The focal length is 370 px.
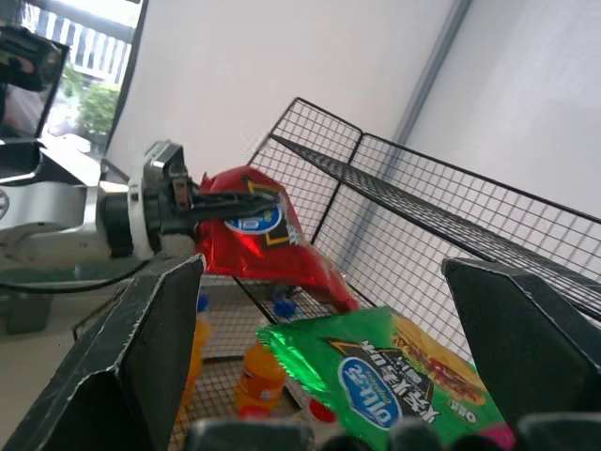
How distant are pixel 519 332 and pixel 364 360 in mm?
210

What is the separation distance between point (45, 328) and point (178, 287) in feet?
1.63

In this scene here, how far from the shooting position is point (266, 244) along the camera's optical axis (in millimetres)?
309

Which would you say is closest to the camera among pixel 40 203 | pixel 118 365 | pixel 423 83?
pixel 118 365

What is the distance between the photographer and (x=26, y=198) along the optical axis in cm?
27.9

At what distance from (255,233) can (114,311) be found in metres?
0.24

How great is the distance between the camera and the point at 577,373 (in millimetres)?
60

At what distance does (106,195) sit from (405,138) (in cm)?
75.0

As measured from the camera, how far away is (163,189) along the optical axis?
0.981ft

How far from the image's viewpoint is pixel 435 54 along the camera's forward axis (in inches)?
34.25

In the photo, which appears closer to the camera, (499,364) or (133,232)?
(499,364)

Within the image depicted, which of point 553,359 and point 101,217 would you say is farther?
point 101,217

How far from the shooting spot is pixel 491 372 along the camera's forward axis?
82mm

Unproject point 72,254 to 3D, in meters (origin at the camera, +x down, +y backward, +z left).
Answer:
(0.022, -0.288, 0.179)

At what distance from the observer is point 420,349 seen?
32.4 centimetres

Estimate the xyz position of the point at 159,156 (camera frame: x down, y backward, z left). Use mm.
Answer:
(-57, -296, 113)

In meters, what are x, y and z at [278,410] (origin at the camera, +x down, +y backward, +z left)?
(0.249, -0.497, 0.028)

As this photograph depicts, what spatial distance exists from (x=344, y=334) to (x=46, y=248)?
24.1 centimetres

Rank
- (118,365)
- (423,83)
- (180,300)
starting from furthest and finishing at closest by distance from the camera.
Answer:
(423,83) → (180,300) → (118,365)

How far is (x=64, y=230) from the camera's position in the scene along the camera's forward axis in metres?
0.28

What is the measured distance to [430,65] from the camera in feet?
2.88
